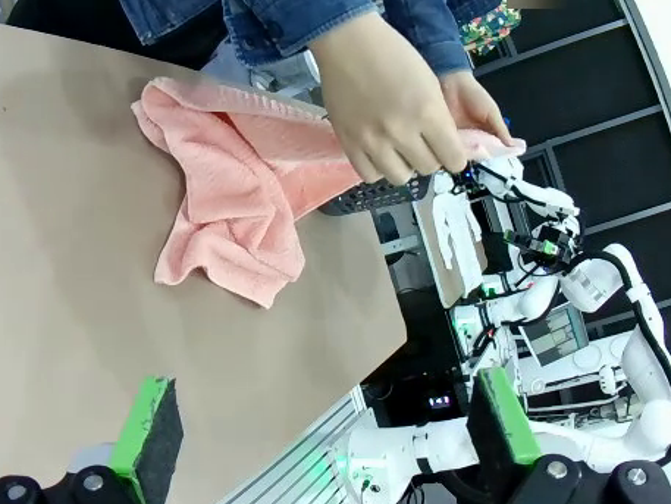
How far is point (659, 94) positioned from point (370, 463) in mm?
3876

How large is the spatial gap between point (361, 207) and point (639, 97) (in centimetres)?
373.8

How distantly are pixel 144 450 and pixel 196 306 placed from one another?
1.861 feet

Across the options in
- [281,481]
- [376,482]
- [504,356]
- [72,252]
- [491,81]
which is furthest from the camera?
[491,81]

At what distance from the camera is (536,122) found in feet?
13.595

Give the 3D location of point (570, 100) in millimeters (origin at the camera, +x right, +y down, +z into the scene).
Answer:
(1929, -1227, 3967)

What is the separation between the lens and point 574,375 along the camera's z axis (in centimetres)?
289.3

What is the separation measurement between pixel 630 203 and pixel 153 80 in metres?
4.190

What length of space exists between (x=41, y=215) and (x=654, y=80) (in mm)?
4369

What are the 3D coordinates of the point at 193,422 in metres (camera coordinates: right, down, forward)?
(-0.169, 0.204, 0.602)

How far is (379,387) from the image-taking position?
2569 millimetres

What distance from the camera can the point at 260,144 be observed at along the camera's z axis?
785 millimetres

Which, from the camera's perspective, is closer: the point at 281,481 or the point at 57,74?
the point at 57,74

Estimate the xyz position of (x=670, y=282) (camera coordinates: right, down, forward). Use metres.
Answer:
(2.761, 0.270, 3.807)

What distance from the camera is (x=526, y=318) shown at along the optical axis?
80.30 inches

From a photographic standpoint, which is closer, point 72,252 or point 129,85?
point 72,252

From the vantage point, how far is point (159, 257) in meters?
0.629

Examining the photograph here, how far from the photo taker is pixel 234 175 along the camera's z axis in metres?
0.709

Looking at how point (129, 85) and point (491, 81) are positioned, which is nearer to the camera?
point (129, 85)

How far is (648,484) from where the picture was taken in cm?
9.3

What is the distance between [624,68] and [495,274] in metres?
2.188

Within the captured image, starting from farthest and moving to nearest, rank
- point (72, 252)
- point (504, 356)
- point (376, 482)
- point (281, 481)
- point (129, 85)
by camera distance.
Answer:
point (504, 356) > point (376, 482) > point (281, 481) > point (129, 85) > point (72, 252)

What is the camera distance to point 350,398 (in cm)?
125.0
